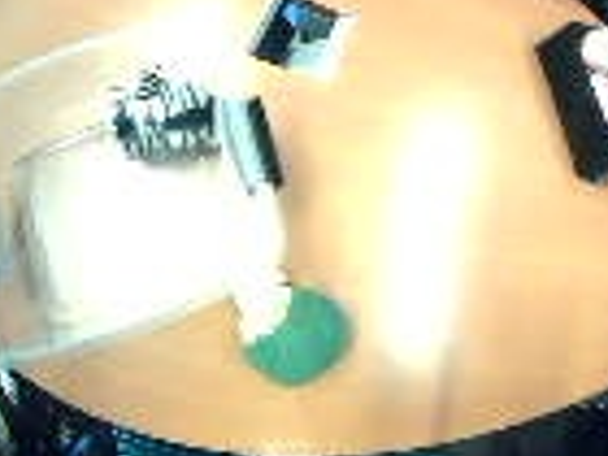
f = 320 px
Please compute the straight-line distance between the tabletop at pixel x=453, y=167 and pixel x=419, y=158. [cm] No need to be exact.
Roughly 7 cm in a straight line.
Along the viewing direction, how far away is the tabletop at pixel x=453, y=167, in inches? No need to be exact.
21 in from the camera.
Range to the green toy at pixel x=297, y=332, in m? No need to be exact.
About 0.42 m.
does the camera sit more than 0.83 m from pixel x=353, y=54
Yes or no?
No
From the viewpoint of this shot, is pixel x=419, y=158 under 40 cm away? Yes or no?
No
